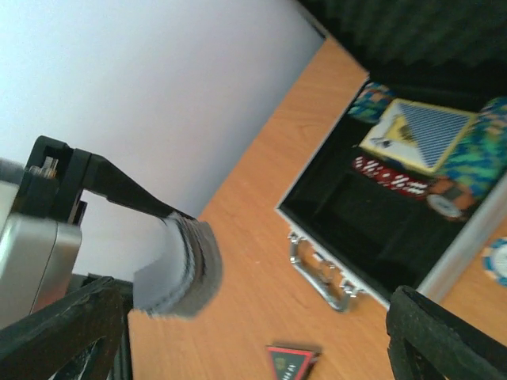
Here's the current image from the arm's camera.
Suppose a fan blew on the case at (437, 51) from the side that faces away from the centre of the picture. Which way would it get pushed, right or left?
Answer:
Left.
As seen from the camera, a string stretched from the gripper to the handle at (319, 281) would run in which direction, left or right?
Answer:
Right.
